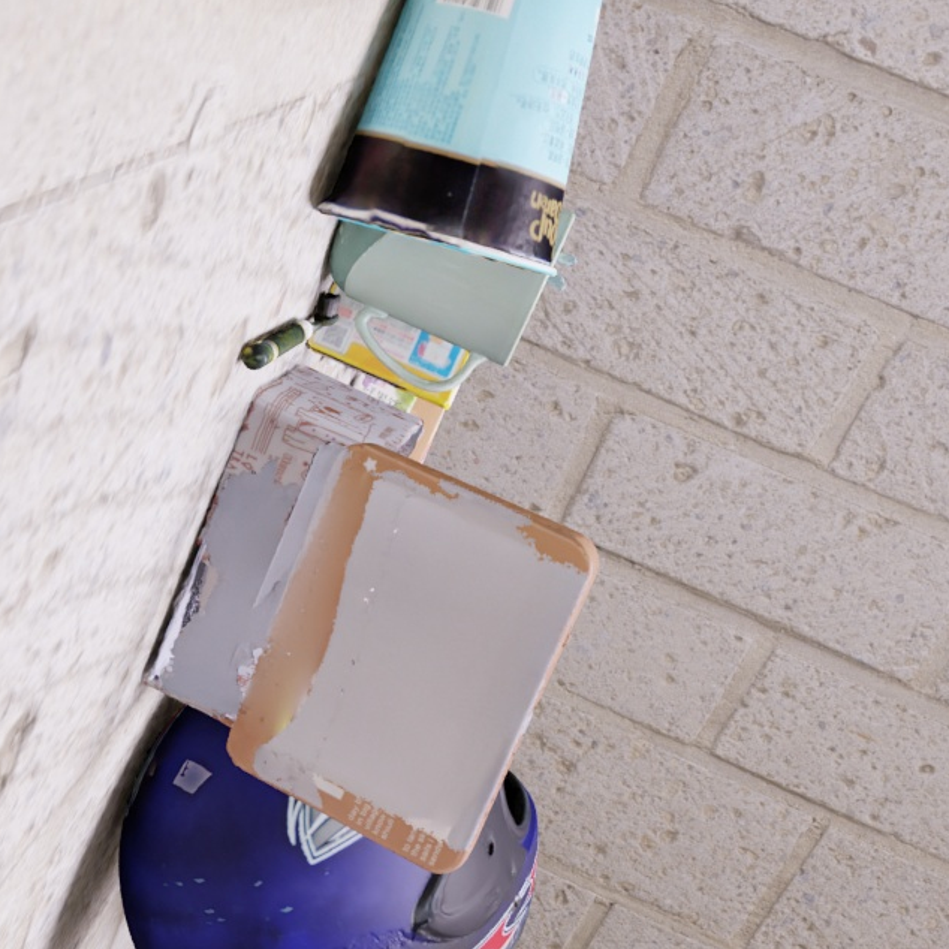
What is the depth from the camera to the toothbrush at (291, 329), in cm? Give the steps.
Edges: (240, 363), (342, 297)
Actual size across the view ~ 5.9 cm
Apparent size = sqrt((342 - 240)**2 + (363 - 297)**2) = 121 px
Focal length ~ 1370 px
Distance from the camera = focal length * actual size / apparent size = 1370 * 5.9 / 121 = 66.8 cm
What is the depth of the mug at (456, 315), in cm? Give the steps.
Edges: (336, 228), (557, 282)
Actual size across the view ~ 11.7 cm
Apparent size = sqrt((557 - 336)**2 + (282 - 228)**2) = 228 px
Distance from the camera = focal length * actual size / apparent size = 1370 * 11.7 / 228 = 70.3 cm
